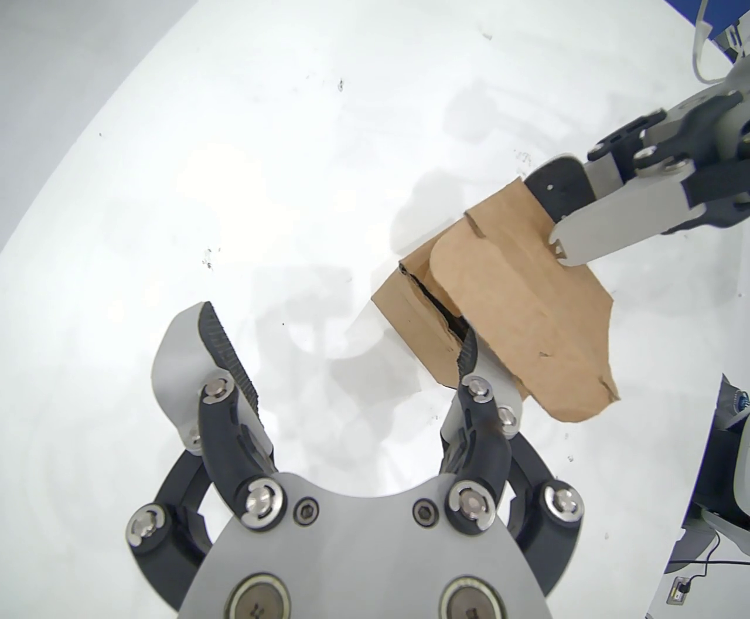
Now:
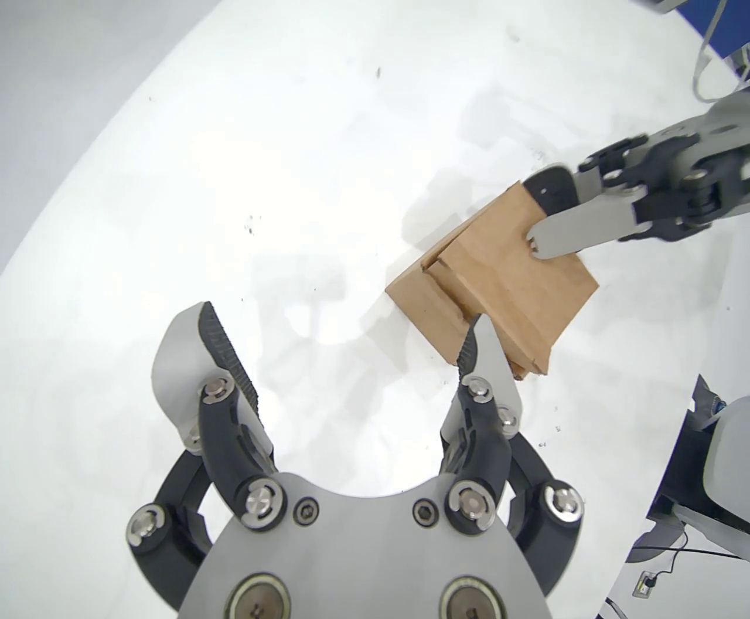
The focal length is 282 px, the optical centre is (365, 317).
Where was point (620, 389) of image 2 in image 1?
[637, 406]
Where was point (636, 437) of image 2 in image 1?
[658, 458]
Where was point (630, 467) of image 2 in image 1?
[655, 492]
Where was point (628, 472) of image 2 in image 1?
[652, 497]
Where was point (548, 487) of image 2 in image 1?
on the gripper
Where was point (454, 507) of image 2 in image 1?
on the gripper
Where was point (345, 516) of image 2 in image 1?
on the gripper
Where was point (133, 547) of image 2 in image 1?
on the gripper
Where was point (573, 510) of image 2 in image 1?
on the gripper
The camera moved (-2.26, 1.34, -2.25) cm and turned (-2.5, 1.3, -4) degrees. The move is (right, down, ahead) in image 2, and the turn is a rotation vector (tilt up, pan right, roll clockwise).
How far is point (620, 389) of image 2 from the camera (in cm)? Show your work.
Same point in image 1: (637, 406)
Lens distortion: too large to triangulate
Depth ≈ 25.5 cm
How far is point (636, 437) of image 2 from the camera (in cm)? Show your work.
Same point in image 1: (658, 458)
Lens distortion: too large to triangulate
Depth ≈ 25.5 cm
